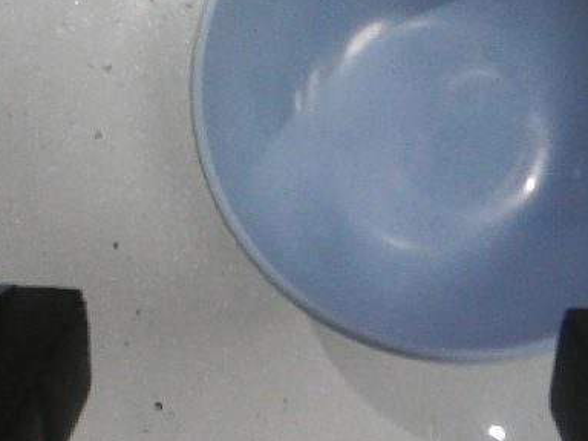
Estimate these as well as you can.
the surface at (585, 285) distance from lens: 192 millimeters
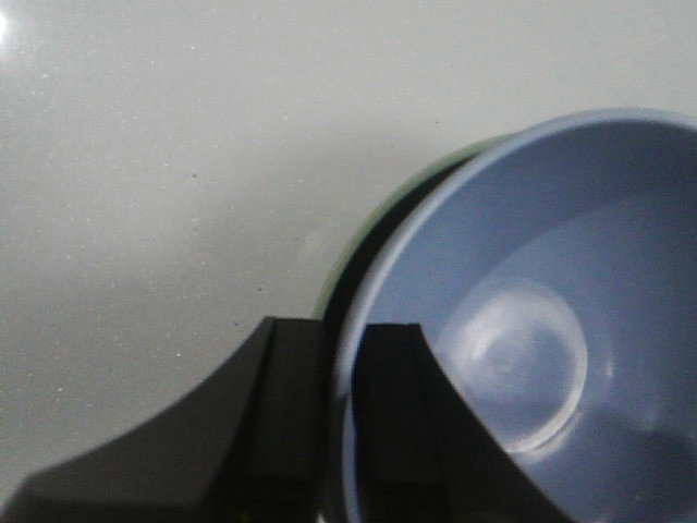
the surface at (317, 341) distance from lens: 104 millimeters
